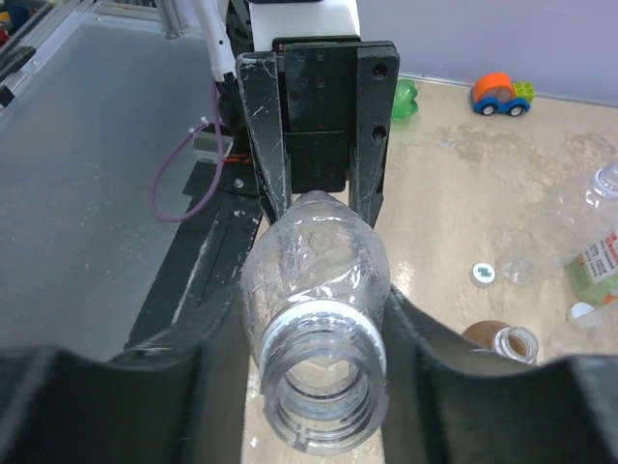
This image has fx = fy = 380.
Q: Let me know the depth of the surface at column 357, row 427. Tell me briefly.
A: The camera is separated from the surface at column 357, row 427 by 0.102 m.
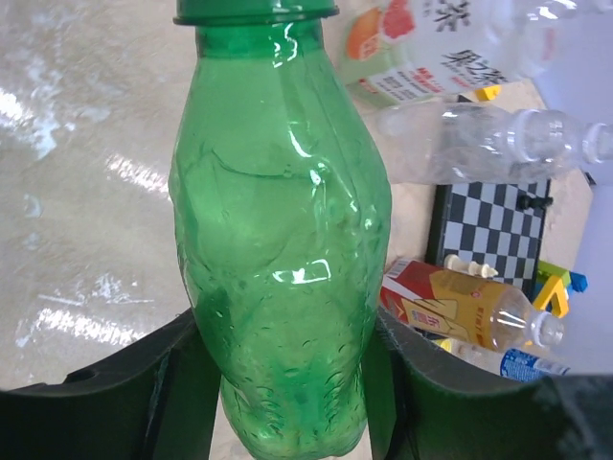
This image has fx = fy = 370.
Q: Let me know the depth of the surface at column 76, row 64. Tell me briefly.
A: The camera is separated from the surface at column 76, row 64 by 0.242 m.
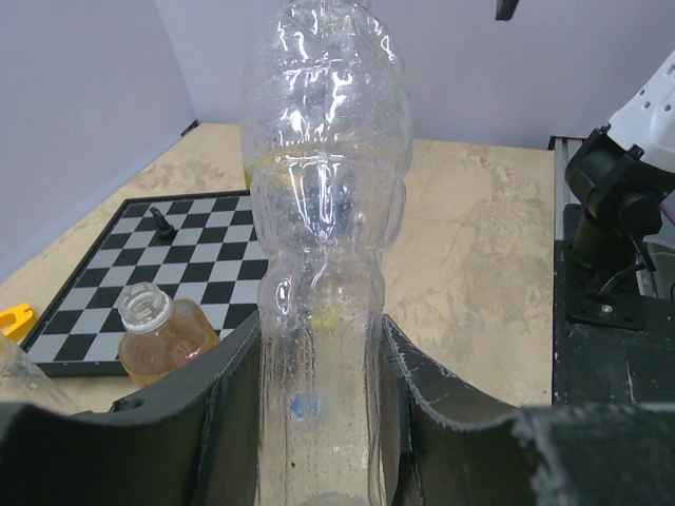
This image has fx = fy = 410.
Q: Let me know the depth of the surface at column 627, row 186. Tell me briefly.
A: The camera is separated from the surface at column 627, row 186 by 0.368 m.
